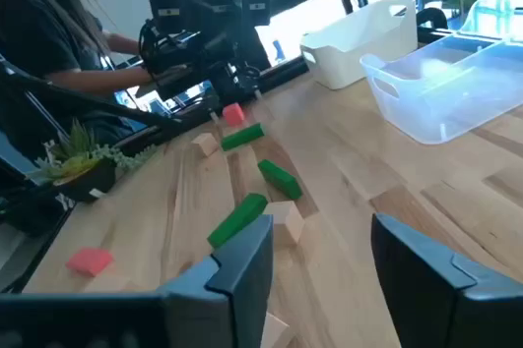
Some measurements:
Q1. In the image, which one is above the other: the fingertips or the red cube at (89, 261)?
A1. In the image, the fingertips are above the red cube at (89, 261).

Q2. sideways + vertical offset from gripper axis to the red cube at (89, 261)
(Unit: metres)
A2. It's 0.272 m left and 0.189 m down.

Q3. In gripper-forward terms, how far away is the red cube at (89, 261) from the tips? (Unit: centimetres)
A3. 23.9 cm more.

